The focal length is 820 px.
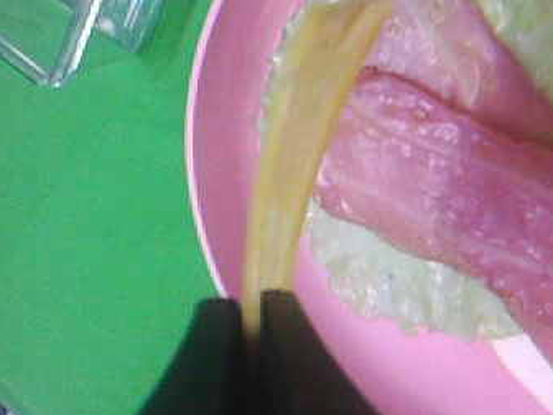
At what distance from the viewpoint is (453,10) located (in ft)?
0.748

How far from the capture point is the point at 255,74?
0.270 metres

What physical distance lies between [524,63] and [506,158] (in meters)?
0.026

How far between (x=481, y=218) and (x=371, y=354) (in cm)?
7.6

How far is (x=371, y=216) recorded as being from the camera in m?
0.253

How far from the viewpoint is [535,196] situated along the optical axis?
219 mm

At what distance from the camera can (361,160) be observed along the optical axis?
9.75 inches

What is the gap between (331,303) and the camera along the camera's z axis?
11.35 inches

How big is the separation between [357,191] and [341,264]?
2.7 cm

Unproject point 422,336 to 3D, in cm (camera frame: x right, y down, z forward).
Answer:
(4.8, 4.2, 28.1)

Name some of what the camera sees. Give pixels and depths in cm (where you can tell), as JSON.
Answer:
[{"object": "cheese", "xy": [300, 122]}, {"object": "bacon", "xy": [530, 223], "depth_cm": 22.4}]

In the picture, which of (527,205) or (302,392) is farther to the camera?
(527,205)

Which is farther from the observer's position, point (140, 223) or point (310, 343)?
point (140, 223)

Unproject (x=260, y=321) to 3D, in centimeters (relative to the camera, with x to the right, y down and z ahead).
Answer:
(-0.2, 1.5, 10.8)

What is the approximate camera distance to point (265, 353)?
100 millimetres

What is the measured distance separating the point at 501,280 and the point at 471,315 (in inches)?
0.66

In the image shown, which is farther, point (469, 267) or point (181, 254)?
point (181, 254)

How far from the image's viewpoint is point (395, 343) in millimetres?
285
